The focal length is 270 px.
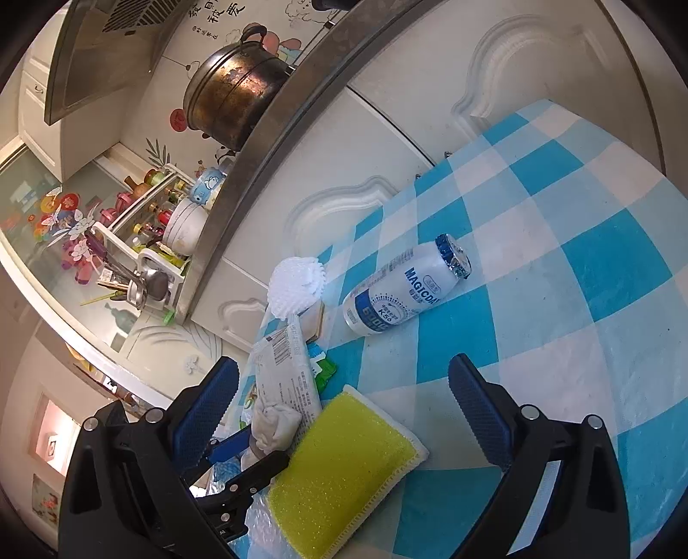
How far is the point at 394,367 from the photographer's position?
0.594 ft

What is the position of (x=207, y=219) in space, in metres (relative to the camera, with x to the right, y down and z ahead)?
(-0.246, -0.116, 0.417)

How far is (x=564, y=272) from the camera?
11.1 cm

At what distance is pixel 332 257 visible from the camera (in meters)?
0.407

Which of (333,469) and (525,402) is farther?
(333,469)

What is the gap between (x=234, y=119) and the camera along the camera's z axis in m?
0.437

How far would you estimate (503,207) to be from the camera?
17.5cm

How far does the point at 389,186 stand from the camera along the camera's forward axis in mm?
353

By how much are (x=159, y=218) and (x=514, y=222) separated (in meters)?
0.867

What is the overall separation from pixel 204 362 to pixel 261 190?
71.3cm

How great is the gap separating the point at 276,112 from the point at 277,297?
0.789 ft

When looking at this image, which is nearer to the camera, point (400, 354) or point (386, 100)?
point (400, 354)

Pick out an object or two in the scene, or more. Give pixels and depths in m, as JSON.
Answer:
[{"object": "yellow sponge", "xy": [344, 468], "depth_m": 0.131}]

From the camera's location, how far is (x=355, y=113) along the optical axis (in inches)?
11.10

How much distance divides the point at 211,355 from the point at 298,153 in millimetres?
793

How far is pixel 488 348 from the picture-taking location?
0.430 ft

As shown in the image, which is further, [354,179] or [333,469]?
[354,179]

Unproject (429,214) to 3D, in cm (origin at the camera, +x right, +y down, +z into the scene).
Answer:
(8.5, -7.2, 25.7)
